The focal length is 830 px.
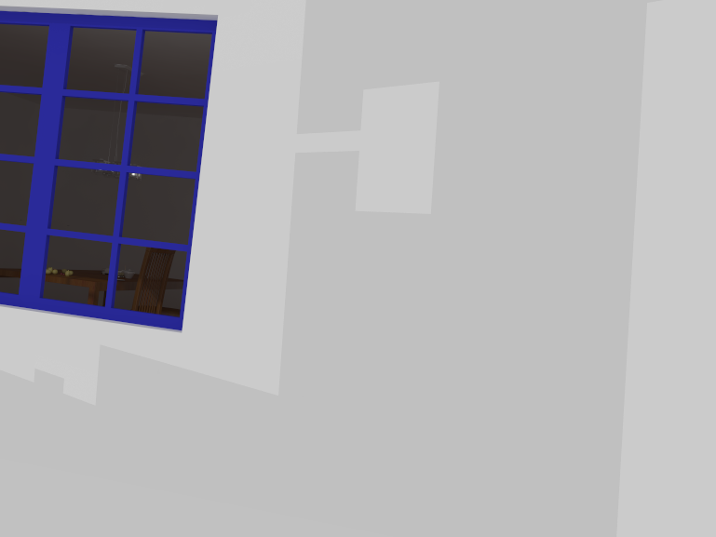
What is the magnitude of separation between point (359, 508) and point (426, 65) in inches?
74.0

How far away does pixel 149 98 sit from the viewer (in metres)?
3.82

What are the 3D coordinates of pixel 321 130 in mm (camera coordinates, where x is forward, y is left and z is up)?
(3547, 157, 593)

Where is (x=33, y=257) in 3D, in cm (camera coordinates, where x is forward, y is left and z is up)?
(394, 156, 5)

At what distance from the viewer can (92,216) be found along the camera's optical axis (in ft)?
31.3

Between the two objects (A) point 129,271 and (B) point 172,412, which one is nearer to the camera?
(B) point 172,412

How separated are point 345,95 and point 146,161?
250 inches

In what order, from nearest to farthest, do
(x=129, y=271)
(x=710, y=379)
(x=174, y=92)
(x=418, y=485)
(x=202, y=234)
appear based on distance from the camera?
(x=710, y=379), (x=418, y=485), (x=202, y=234), (x=129, y=271), (x=174, y=92)

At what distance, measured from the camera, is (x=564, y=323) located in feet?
10.9

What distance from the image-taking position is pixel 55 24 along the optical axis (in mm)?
3931

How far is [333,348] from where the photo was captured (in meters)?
3.52

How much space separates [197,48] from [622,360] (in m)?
3.93

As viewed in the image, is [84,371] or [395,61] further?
[84,371]

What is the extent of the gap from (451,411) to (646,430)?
2.48 feet

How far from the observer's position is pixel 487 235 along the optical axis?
11.1 feet

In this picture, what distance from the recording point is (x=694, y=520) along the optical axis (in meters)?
3.20

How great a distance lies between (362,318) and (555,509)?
1.08 m

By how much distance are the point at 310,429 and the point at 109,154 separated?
6.83 m

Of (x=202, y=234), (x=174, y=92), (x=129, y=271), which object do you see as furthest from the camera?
(x=174, y=92)

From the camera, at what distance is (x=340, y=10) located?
3.53 meters

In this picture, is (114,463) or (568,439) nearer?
(568,439)

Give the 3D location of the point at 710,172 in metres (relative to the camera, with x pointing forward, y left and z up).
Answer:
(3.21, -1.35, 0.37)

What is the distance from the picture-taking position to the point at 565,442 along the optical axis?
331 cm
